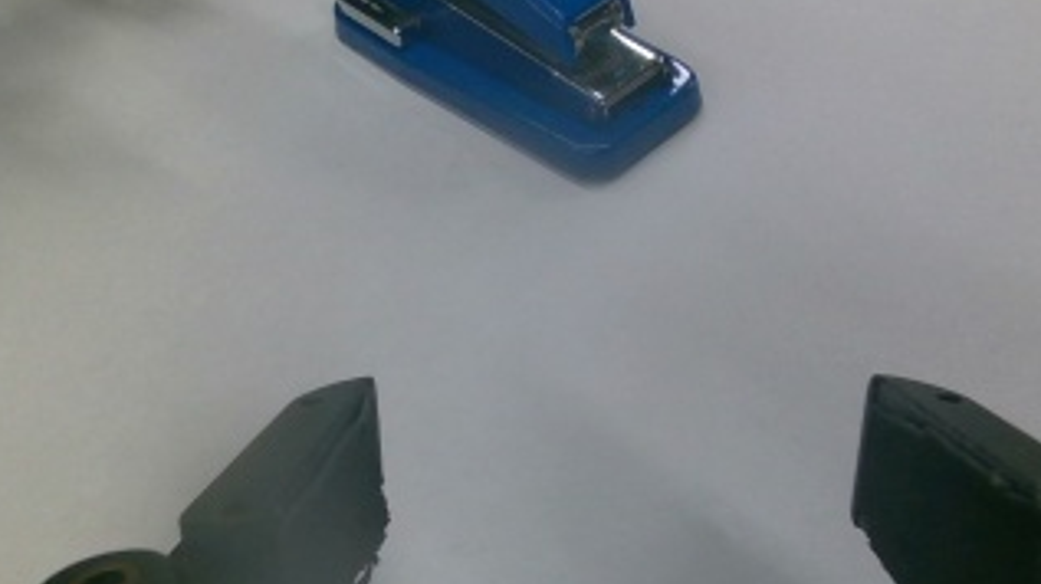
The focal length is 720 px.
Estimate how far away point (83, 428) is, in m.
0.17
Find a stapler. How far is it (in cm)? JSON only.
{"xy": [527, 63], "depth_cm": 20.1}
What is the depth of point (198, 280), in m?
0.20
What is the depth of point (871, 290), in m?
0.17
